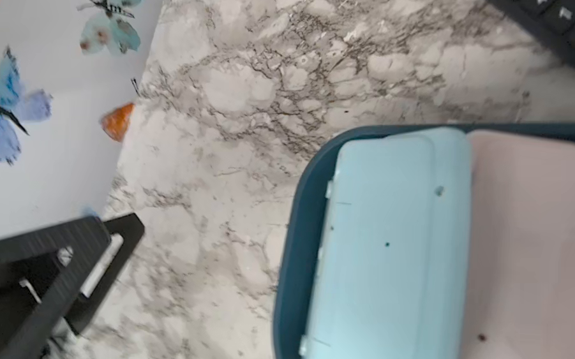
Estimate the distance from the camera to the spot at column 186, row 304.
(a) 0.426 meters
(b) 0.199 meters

a

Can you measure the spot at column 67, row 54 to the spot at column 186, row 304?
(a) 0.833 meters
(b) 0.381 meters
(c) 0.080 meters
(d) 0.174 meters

b

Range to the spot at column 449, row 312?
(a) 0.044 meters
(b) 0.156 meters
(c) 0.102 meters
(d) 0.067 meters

b

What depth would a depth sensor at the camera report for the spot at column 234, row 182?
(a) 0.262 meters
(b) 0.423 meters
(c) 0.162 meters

b

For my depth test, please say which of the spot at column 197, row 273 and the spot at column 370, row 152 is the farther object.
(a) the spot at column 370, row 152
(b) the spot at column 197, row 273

b

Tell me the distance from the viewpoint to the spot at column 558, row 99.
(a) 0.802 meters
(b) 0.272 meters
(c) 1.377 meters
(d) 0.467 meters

b

